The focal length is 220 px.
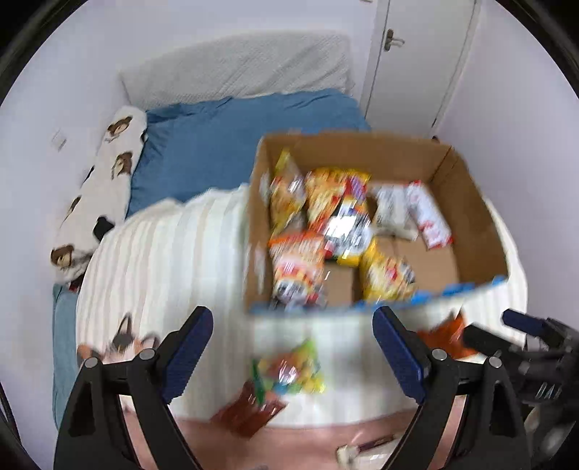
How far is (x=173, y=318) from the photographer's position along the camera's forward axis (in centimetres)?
27.3

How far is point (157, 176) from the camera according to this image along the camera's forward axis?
849mm

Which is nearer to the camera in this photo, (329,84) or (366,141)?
(366,141)

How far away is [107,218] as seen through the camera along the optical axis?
70.5 centimetres

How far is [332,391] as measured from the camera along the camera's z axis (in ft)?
0.782

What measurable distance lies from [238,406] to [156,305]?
184 millimetres

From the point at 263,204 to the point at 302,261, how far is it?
0.090 metres

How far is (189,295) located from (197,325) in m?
0.223

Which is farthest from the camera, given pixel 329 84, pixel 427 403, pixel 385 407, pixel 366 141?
pixel 329 84

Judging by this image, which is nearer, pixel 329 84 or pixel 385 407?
pixel 385 407

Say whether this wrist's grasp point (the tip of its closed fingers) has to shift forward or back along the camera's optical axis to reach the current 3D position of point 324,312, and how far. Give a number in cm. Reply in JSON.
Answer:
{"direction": "forward", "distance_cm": 15.2}

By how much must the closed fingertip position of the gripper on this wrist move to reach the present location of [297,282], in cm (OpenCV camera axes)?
(1.0, 1.1, 14.4)

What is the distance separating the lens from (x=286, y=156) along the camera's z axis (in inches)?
12.57

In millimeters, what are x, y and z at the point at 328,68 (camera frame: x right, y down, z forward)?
(243, -1090, 1032)

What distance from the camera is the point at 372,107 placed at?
132.2 cm

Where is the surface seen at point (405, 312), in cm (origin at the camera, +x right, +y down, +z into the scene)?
(15.6, 9.0, 26.1)

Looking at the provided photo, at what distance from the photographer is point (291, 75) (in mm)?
1062

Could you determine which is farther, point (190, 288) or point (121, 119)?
point (121, 119)

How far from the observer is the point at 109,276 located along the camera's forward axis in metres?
0.291

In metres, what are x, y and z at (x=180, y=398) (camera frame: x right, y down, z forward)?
(-0.151, 0.212, 0.226)

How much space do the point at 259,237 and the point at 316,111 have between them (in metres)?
0.999

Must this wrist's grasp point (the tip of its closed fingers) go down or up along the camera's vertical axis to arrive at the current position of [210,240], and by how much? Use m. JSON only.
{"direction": "up", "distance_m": 0.043}

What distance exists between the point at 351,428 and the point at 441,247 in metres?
0.318

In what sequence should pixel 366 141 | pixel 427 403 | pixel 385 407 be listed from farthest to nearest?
pixel 366 141, pixel 385 407, pixel 427 403

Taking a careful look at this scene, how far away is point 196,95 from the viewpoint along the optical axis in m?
1.077

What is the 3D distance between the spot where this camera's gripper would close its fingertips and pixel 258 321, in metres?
0.167

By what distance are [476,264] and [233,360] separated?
391 mm
